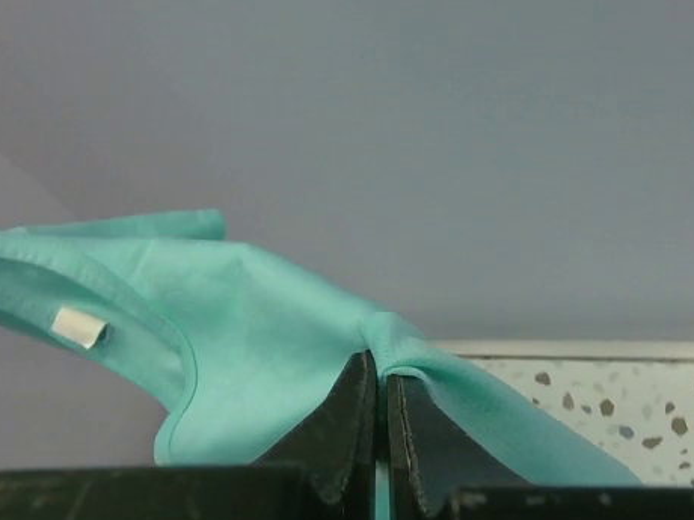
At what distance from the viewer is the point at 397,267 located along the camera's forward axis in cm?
66.6

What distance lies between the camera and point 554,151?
46.6cm

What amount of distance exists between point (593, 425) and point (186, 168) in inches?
19.74

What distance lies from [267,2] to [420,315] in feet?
1.37

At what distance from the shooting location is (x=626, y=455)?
55.5cm

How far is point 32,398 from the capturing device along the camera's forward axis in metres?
0.74

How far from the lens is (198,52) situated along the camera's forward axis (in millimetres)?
502

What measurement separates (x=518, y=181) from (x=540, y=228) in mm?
62

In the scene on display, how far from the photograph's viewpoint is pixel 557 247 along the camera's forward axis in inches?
21.91

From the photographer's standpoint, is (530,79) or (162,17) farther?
(162,17)

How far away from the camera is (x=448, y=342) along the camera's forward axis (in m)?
0.75

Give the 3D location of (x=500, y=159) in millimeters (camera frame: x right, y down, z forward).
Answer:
(127, -83, 490)

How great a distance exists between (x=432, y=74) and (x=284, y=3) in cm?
11.7

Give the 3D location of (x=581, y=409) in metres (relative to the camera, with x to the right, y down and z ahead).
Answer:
(0.250, 0.159, 0.607)

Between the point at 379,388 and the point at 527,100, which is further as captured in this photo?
the point at 527,100

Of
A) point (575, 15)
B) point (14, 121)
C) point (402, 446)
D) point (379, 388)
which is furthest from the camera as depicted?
point (14, 121)

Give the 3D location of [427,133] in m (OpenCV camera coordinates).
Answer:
(0.067, -0.104, 0.493)

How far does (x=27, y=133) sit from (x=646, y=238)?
0.65 metres

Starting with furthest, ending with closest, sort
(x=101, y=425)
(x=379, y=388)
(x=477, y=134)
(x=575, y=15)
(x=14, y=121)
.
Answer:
(x=101, y=425) → (x=14, y=121) → (x=477, y=134) → (x=575, y=15) → (x=379, y=388)

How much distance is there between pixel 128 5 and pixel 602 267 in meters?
0.47

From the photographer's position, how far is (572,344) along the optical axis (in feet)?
2.16

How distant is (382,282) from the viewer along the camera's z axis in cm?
70.0

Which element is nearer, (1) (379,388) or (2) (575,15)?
(1) (379,388)
